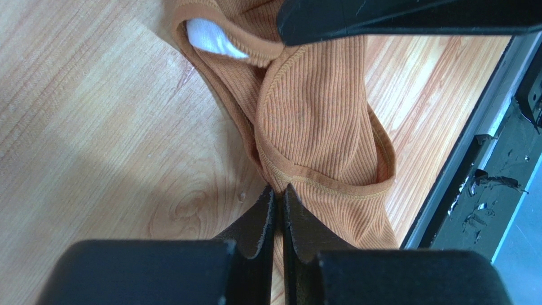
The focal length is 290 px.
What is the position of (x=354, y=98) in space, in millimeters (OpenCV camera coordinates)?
(41, -27, 144)

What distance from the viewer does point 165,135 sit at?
0.403ft

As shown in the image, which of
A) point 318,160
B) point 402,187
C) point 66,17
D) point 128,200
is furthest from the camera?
point 402,187

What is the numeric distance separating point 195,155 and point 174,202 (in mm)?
22

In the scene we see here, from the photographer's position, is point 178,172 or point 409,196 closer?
point 178,172

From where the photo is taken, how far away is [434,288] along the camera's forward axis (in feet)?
0.099

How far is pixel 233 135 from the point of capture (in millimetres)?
138

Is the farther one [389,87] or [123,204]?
[389,87]

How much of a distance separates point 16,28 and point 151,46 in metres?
0.040

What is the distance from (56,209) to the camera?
10.8 centimetres

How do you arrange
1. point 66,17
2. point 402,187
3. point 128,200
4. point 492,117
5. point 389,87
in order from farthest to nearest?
point 492,117, point 402,187, point 389,87, point 128,200, point 66,17

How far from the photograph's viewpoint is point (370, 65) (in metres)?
0.173

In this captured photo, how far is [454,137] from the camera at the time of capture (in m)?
0.235

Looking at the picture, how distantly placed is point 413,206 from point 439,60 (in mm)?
111

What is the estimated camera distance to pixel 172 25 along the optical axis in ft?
0.372

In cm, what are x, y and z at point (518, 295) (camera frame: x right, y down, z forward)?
(32.9, 19.0, 37.2)

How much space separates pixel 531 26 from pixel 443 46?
0.138 meters

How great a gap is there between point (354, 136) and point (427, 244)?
16.1 cm

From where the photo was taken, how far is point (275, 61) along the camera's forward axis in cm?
12.4

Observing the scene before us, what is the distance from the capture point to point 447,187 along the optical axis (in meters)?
0.247

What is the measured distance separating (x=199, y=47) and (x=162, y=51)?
1.7 cm

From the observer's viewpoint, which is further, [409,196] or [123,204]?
[409,196]

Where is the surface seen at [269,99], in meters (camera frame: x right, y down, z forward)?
(-0.001, -0.024, 0.130)
